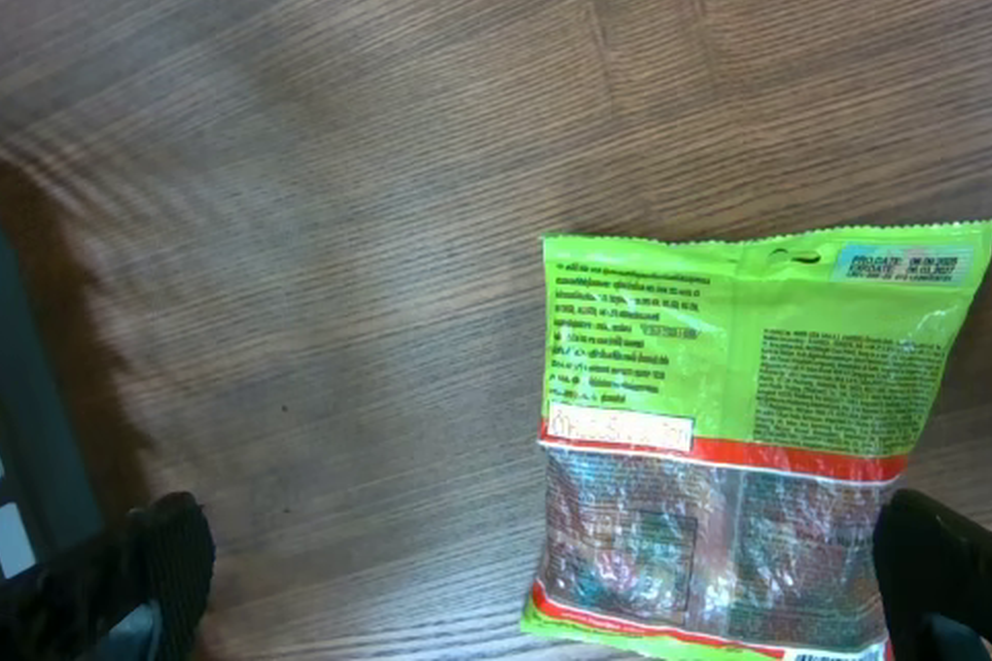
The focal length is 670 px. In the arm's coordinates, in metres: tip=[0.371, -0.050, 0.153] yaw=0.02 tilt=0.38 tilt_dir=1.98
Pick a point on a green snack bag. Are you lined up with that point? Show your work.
Green snack bag: at (744, 361)
Where the gripper would land: (606, 351)
Gap right in the image ≈ 0.046 m
Gap up in the image ≈ -0.002 m
Image right, in the arm's axes = (cos(yaw), sin(yaw)) = (cos(0.02), sin(0.02)) = (1.000, 0.020)
Image up, in the arm's axes = (-sin(yaw), cos(yaw)) = (-0.020, 1.000)
Move = gap right × image right + gap up × image up = 0.046 × (1.000, 0.020) + (-0.002) × (-0.020, 1.000) = (0.046, -0.001) m
Target = tip + move = (0.371, -0.050) + (0.046, -0.001) = (0.417, -0.051) m
Length of the move = √(0.046² + (-0.001)²) = 0.046 m
Lined up (within 0.02 m)? 0.046 ≥ 0.02, so no
